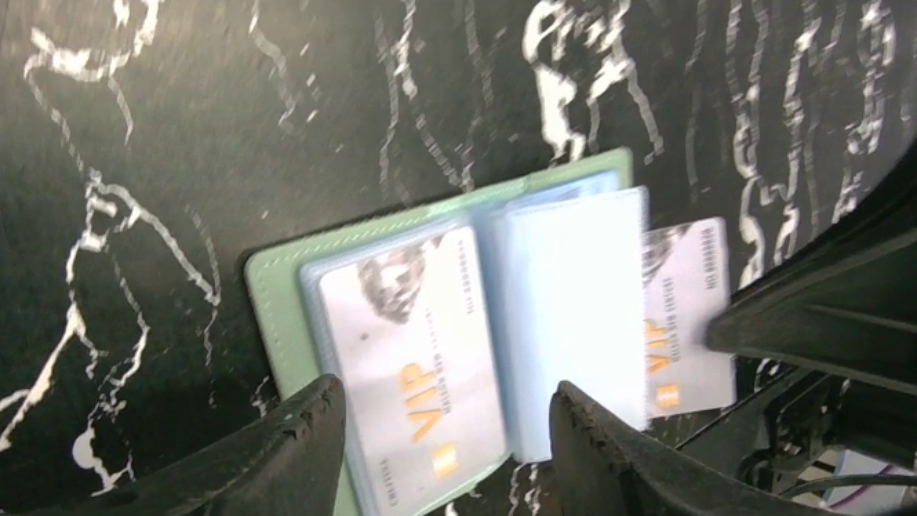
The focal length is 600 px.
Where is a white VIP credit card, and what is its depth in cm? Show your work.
Position in the image: (686, 257)
Endpoints: (646, 320), (716, 315)
Apparent size = sqrt((716 - 646)**2 + (320 - 315)**2) = 70 px
True size ~ 2.7 cm
Distance from the camera = focal length * true size / apparent size = 600 * 2.7 / 70 = 23.1 cm
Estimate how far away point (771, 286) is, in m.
0.222
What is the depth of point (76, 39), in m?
0.127
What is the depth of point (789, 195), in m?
0.341
